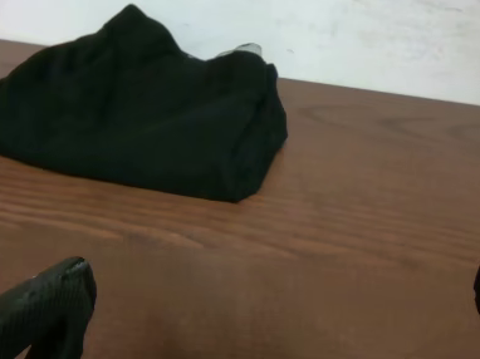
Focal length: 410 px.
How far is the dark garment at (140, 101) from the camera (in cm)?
41.6
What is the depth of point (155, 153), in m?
0.359
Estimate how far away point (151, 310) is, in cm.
26.5
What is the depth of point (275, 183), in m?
0.399
